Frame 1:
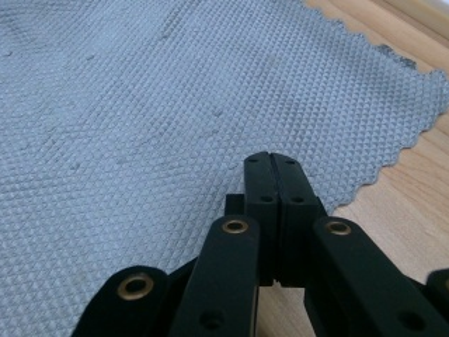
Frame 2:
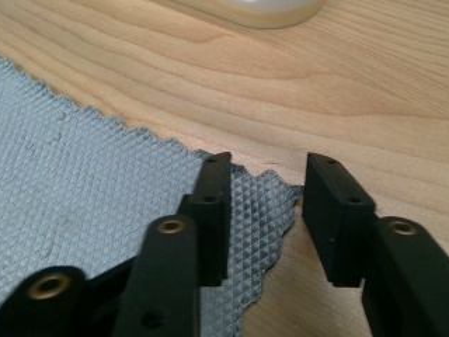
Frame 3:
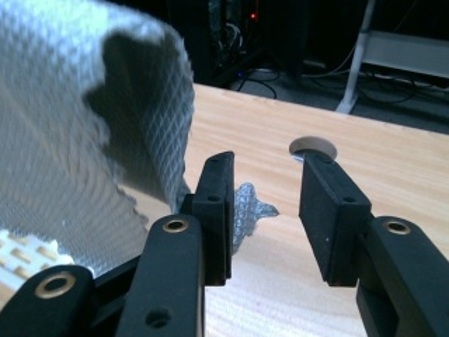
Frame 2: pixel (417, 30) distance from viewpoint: 0.147 m
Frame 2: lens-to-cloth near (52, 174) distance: 0.123 m
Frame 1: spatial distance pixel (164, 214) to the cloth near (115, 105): 0.054 m
